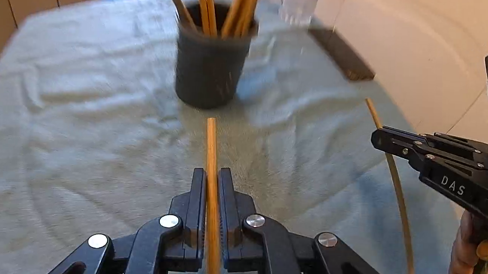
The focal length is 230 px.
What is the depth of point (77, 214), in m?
0.168
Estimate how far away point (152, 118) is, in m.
0.249
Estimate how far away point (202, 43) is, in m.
0.199
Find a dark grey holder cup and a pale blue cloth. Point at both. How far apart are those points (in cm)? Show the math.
Dark grey holder cup: pixel (209, 63), depth ≈ 21.7 cm
Pale blue cloth: pixel (81, 140), depth ≈ 21.7 cm
Difference across the image ≈ 15.6 cm
Depth difference = 21.7 - 21.7 = 0.0 cm
Total distance = sqrt(difference across the image^2 + depth difference^2) = sqrt(15.6^2 + 0.0^2) = 15.6 cm
